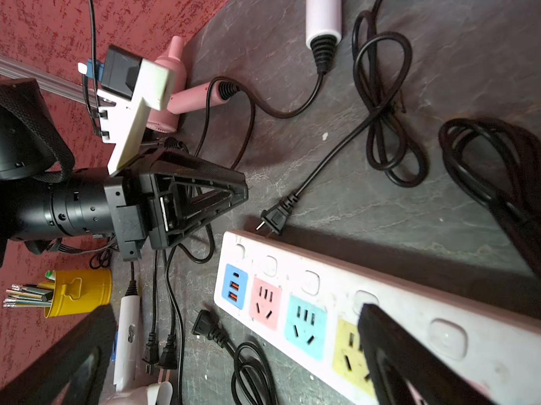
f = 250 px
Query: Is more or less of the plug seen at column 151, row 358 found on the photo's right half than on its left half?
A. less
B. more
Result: A
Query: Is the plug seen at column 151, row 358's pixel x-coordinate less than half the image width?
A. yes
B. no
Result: A
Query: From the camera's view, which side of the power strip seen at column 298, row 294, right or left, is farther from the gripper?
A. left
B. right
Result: B
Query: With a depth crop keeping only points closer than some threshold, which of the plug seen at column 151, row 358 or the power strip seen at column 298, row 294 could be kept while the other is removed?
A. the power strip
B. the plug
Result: A
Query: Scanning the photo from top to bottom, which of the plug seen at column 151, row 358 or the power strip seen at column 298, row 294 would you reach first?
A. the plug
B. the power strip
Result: B
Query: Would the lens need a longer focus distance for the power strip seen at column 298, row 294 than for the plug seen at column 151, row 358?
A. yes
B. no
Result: B
